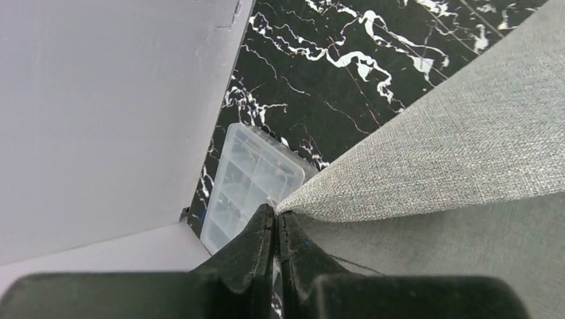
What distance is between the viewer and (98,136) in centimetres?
46.5

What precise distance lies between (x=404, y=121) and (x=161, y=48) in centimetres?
38.9

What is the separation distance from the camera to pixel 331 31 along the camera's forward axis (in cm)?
38.2

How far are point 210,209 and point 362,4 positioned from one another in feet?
1.077

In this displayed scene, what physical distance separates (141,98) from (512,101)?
443 mm

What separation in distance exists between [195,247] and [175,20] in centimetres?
38.3

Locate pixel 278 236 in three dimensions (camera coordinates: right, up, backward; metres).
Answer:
(-0.001, -0.027, -0.117)

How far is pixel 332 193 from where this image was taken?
132 millimetres

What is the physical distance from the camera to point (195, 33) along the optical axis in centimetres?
46.8

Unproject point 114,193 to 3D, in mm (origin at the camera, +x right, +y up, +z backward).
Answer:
(-263, -53, -532)

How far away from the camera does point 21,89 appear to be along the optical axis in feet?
1.241

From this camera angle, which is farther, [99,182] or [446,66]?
[99,182]

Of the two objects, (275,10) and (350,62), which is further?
(275,10)

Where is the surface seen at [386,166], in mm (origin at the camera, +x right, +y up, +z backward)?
(40, -3, -133)

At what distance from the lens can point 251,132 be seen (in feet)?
1.431

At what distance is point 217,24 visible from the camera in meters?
0.481

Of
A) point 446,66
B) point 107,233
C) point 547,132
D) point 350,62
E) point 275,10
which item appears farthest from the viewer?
point 107,233

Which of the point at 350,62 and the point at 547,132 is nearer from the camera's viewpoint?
the point at 547,132

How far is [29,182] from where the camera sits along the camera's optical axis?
0.439 m

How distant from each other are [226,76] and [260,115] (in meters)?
0.094

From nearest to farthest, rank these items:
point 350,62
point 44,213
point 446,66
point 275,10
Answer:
point 446,66 → point 350,62 → point 275,10 → point 44,213

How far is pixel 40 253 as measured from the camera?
0.500 m

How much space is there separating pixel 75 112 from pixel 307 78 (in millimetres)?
292
